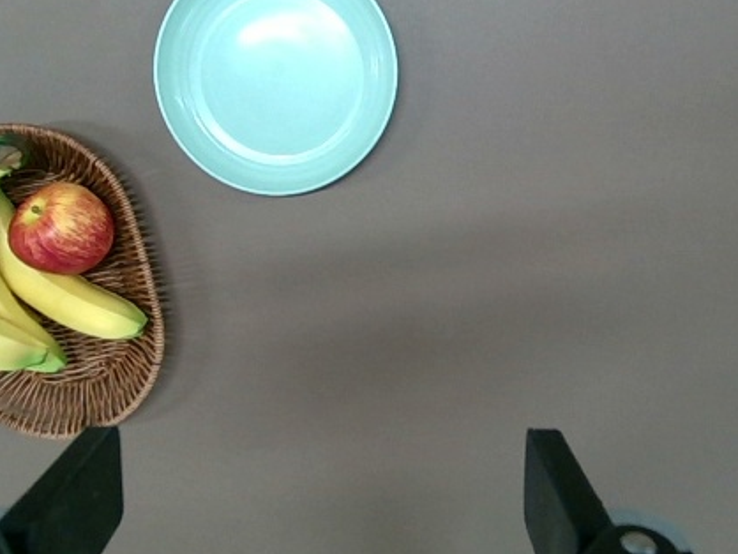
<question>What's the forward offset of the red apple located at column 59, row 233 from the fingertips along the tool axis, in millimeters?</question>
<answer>Around 364 millimeters to go.</answer>
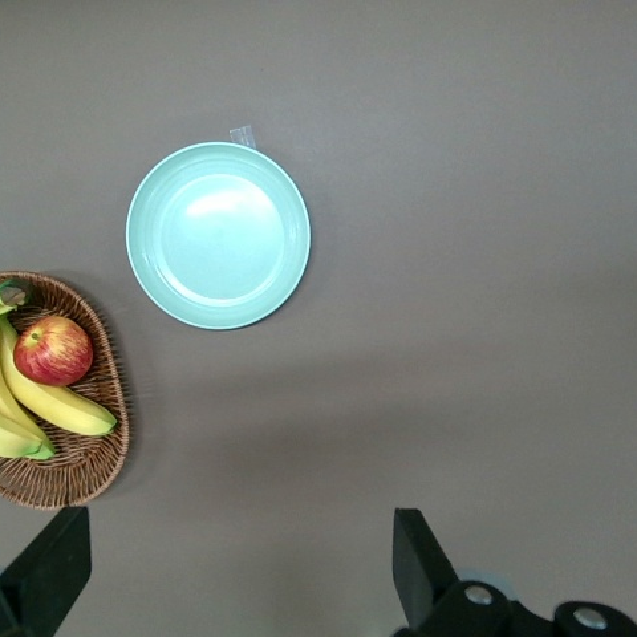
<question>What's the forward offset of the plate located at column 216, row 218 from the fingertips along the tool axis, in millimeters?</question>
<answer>Around 414 millimeters to go.</answer>
